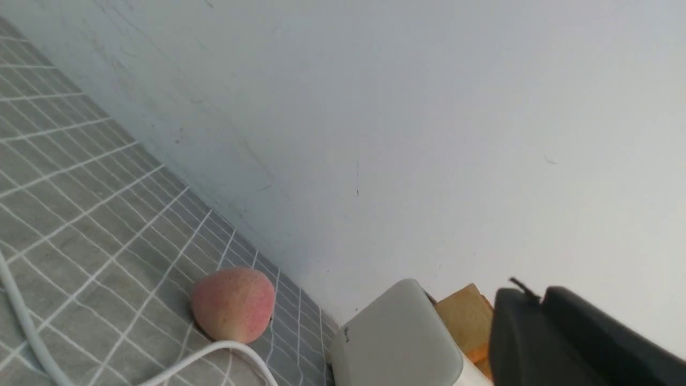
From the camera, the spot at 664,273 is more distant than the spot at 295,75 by 0.137 m.
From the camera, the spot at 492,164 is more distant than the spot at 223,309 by 0.336 m.
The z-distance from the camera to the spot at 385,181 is 0.785 m.
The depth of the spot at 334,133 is 0.758 m.
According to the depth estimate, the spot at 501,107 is 0.763 m from the camera.
